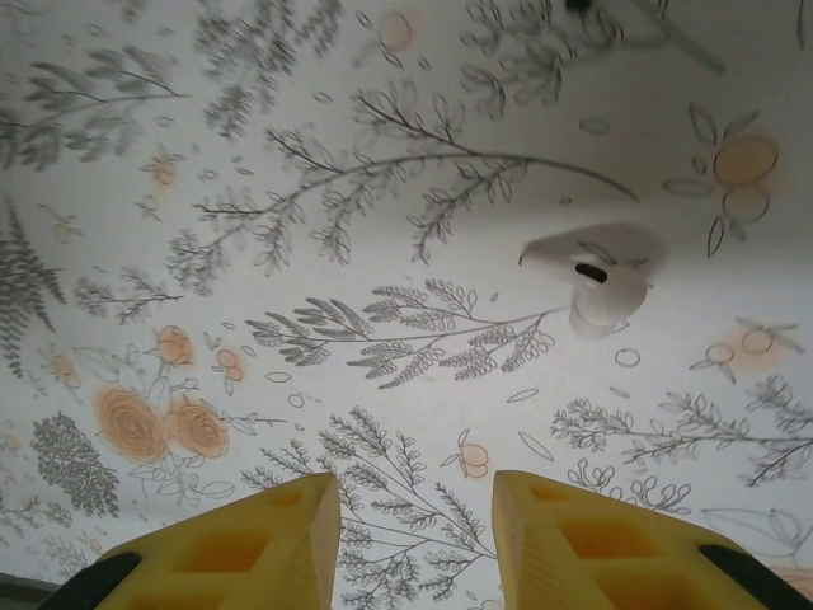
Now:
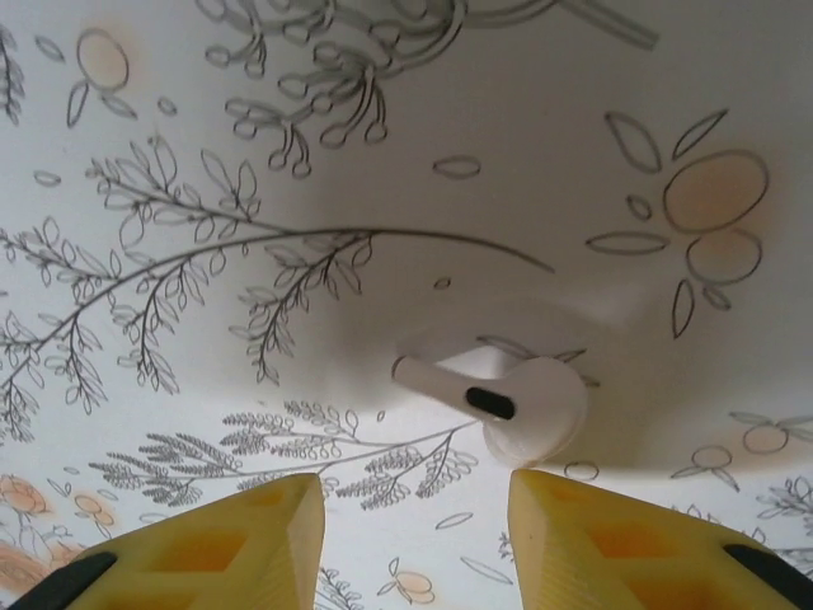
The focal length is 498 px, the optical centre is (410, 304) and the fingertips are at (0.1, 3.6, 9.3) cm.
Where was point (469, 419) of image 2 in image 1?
[557, 306]
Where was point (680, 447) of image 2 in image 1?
[699, 343]
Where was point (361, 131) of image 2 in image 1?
[541, 96]
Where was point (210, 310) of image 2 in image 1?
[398, 202]
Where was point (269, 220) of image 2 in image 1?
[464, 144]
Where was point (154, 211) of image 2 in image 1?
[387, 128]
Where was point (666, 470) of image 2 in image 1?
[687, 362]
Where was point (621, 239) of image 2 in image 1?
[684, 184]
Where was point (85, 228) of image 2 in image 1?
[333, 133]
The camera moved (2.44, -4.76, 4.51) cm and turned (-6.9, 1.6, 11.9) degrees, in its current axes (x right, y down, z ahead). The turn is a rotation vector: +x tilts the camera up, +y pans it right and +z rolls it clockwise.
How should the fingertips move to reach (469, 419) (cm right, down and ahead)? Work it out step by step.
Same point in image 1: (557, 306)
Lens distortion: small
With the camera's turn undone = (557, 306) rotated by (6.9, -1.6, -11.9) degrees = (535, 217)
Shift in y = 217 - 419 = -202 px
Pixels from centre = 217 - 304 = -87 px
Depth = (focal length * move down - pixels from centre * move ahead) / shift = (498 * (-4.76) - (-87) * 4.51) / (-202) = (-2370.48 - (-392.37)) / (-202) = -1978.11 / (-202) = 9.8 cm
Right of the camera = (x - centre x) * depth / focal length = (469 - 410) * 9.8 / 498 = 1.2 cm
Down from the camera = (y - centre y) * depth / focal length = (419 - 304) * 9.8 / 498 = 2.3 cm
Offset = (right, down, depth) - fingertips = (1.2, 2.3, 9.8) - (0.1, 3.6, 9.3) = (1.1, -1.3, 0.5) cm
Between the fingers? maybe
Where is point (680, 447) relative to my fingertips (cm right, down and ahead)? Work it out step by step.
Same point in image 1: (699, 343)
Lens distortion: small
With the camera's turn undone = (699, 343) rotated by (6.9, -1.6, -11.9) degrees = (678, 225)
Shift in y = 225 - 447 = -222 px
Pixels from centre = 225 - 304 = -79 px
Depth = (focal length * move down - pixels from centre * move ahead) / shift = (498 * (-4.76) - (-79) * 4.51) / (-222) = (-2370.48 - (-356.29)) / (-222) = -2014.19 / (-222) = 9.1 cm
Right of the camera = (x - centre x) * depth / focal length = (680 - 410) * 9.1 / 498 = 4.9 cm
Down from the camera = (y - centre y) * depth / focal length = (447 - 304) * 9.1 / 498 = 2.6 cm
Offset = (right, down, depth) - fingertips = (4.9, 2.6, 9.1) - (0.1, 3.6, 9.3) = (4.8, -1.0, -0.2) cm
Between the fingers? maybe
